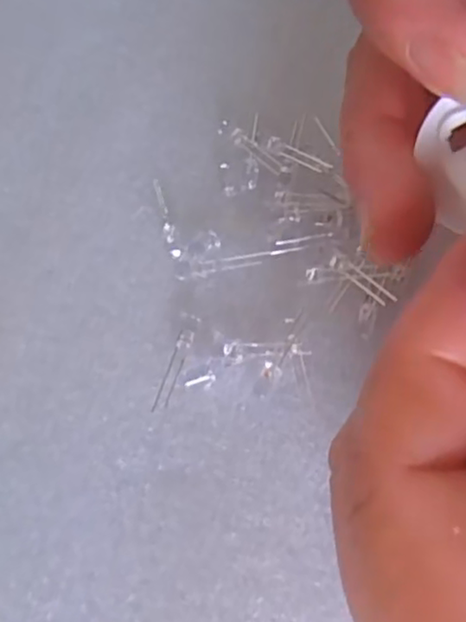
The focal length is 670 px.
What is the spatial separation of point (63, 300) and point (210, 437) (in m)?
0.053

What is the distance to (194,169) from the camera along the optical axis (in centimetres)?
19.2

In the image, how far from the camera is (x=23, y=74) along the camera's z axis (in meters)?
0.211

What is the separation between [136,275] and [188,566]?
0.071 meters

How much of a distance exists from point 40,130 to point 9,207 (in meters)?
0.028

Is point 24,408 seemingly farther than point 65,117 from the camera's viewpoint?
No

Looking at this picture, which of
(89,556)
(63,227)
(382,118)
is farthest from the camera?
(63,227)

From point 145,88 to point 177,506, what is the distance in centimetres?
12.2

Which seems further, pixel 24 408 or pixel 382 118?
pixel 24 408

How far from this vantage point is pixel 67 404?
0.564 ft

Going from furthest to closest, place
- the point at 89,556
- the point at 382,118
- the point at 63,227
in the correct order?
1. the point at 63,227
2. the point at 89,556
3. the point at 382,118

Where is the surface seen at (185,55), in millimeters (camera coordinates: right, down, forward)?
(-15, -82, 208)

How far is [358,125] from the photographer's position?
0.397ft

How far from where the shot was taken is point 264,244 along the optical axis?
177mm

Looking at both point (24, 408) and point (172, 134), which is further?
point (172, 134)

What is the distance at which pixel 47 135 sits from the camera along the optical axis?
0.662 ft

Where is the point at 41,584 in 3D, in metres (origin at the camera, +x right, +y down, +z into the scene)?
(-0.042, 0.058, 0.159)

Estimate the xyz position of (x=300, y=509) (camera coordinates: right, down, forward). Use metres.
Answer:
(0.015, 0.043, 0.157)

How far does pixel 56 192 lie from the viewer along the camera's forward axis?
0.637ft

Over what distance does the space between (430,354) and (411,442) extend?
13 mm

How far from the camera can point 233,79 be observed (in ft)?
0.660

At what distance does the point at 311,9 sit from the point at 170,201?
0.082 metres

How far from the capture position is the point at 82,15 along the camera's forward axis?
21.7cm
